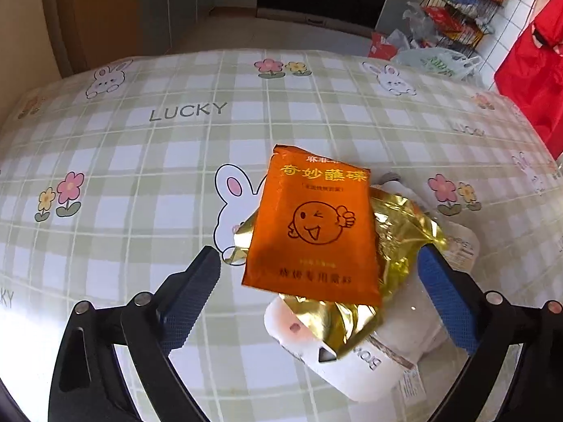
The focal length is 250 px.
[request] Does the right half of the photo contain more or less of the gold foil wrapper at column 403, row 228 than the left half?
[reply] more
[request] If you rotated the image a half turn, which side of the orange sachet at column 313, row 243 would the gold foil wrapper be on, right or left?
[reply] left
